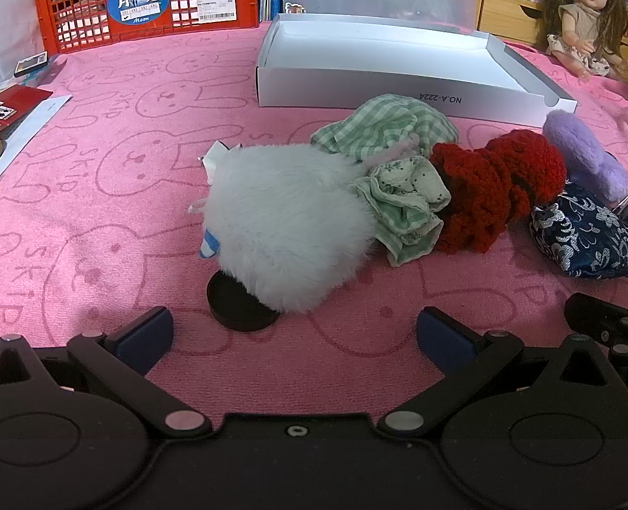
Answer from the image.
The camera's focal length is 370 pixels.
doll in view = yes
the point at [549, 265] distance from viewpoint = 18.3 cm
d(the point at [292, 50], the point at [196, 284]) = 32.1 cm
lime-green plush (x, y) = no lime-green plush in view
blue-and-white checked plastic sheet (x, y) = not in this picture
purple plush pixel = [585, 151]
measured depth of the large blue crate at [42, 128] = no large blue crate in this image
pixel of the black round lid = [238, 307]
